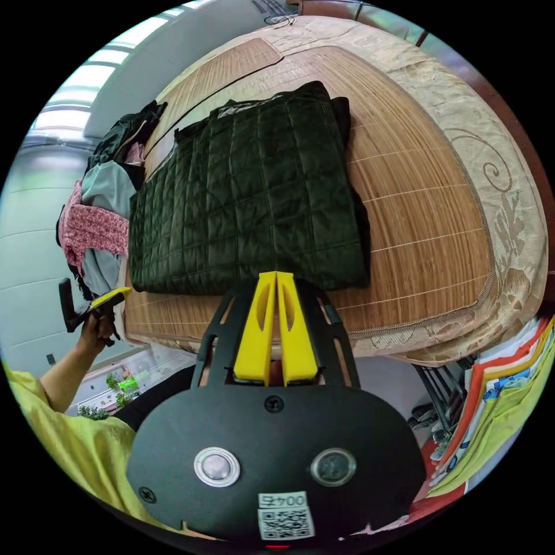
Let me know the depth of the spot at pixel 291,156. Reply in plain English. From where the picture was taken, the spot at pixel 291,156 is about 160 mm away.
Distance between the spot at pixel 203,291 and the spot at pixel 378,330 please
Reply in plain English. The actual distance between the spot at pixel 203,291 and the spot at pixel 378,330 is close to 255 mm.
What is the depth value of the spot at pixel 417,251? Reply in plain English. Measured from the camera, the spot at pixel 417,251 is 143 mm away.
